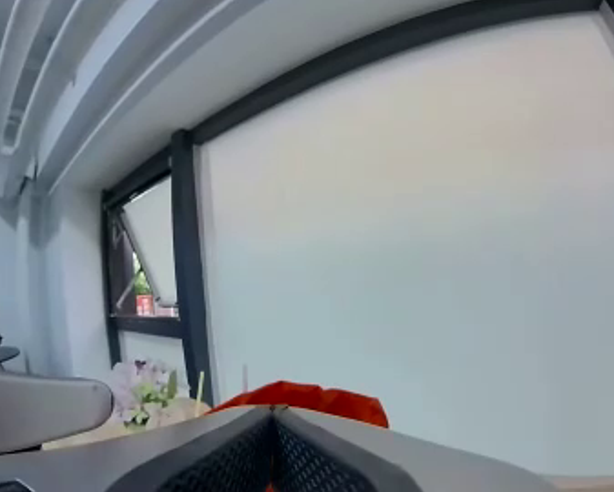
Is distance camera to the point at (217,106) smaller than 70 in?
Yes.
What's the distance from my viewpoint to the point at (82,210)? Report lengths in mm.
Around 1413 mm.
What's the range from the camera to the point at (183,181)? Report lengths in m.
Around 1.089 m.
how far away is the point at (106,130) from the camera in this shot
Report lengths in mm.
Around 1017 mm.
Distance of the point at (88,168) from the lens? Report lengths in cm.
Around 123.7 cm.
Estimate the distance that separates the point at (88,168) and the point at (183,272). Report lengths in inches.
Around 36.1 in.
